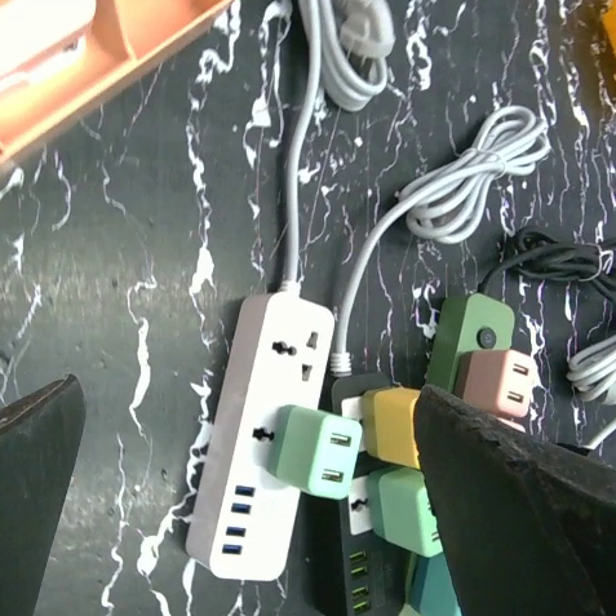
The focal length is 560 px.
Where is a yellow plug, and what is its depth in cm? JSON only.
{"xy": [389, 403], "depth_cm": 32.6}
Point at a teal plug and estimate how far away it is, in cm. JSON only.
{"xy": [317, 435], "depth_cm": 27.6}
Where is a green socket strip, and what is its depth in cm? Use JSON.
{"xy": [477, 319], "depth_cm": 40.4}
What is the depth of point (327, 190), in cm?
37.9
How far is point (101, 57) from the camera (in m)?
0.27
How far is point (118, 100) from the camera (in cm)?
30.8
